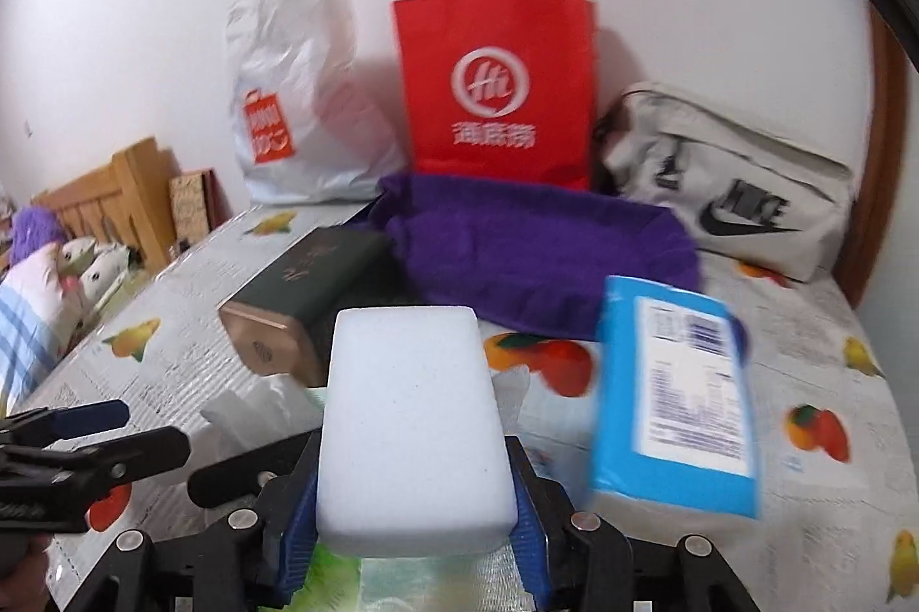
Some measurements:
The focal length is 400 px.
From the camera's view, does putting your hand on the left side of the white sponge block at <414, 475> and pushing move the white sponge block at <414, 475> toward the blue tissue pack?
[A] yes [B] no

A

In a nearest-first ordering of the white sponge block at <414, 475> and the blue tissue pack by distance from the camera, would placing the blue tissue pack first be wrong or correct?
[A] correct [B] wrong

B

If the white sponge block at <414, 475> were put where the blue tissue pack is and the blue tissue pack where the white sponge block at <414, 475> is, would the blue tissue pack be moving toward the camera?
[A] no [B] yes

B

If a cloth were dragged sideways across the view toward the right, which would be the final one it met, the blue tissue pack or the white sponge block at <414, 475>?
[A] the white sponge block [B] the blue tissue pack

B

